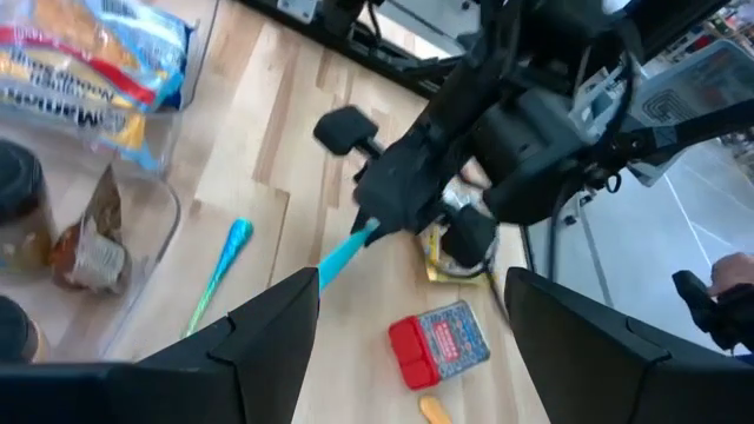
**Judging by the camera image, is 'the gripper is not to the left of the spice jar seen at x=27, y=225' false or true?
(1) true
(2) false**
1

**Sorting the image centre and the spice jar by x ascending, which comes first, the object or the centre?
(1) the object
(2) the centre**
1

